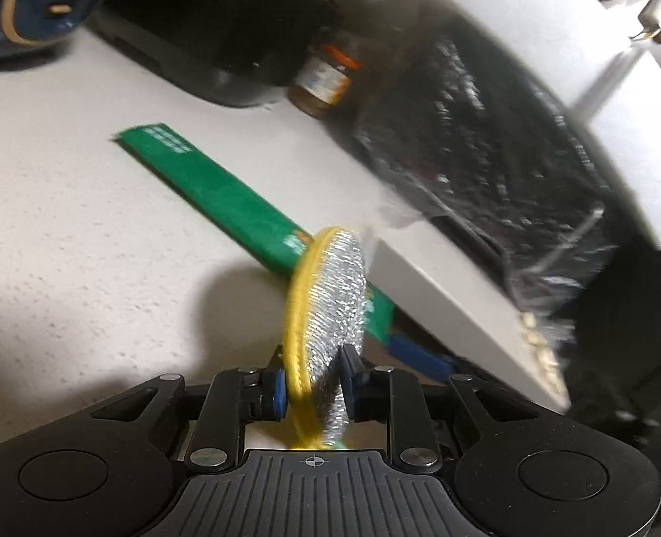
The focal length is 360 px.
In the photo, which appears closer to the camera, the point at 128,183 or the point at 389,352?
the point at 128,183

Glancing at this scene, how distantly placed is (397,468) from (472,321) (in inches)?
14.63

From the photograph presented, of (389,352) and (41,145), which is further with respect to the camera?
(389,352)

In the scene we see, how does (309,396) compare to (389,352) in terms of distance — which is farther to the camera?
(389,352)

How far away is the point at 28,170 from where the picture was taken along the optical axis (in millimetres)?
150

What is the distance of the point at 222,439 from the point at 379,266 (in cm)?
33.3

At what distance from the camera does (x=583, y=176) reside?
0.40 meters

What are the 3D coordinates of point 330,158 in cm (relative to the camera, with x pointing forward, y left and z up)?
(45.1, 0.0, 14.3)

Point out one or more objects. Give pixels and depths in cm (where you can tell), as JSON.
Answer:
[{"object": "orange lid", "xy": [340, 56], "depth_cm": 48.1}, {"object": "long green snack wrapper", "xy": [217, 196], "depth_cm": 22.8}, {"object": "speckled white tabletop", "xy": [50, 239], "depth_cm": 13.9}, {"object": "black rice cooker", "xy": [217, 34], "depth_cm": 29.4}, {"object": "dark blue round cooker", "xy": [22, 1]}]

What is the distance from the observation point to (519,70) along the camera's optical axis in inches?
14.30

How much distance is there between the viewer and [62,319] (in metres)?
0.12

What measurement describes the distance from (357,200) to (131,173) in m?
0.26

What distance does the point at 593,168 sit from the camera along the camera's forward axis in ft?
1.26

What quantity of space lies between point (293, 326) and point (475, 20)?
44.1 centimetres

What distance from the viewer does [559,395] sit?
443mm

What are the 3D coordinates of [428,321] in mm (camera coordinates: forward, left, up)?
(408, -117, -62)

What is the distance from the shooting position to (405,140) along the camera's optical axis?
0.47 metres

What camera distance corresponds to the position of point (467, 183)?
1.548 feet
